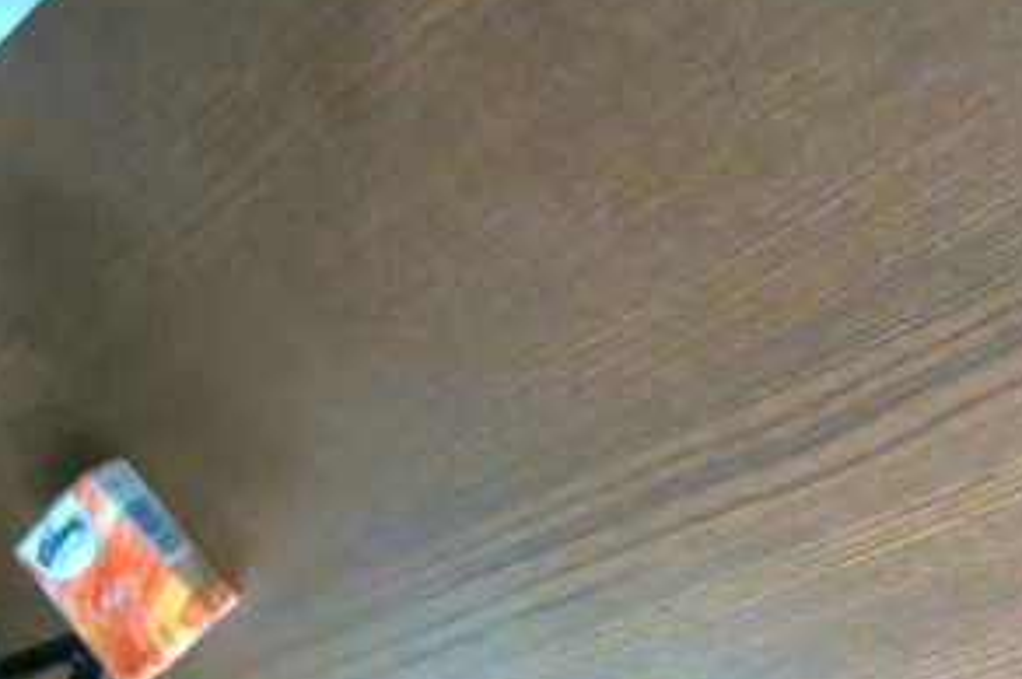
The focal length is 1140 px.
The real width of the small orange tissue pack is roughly 0.076 meters.
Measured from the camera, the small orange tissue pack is 0.438 meters away.
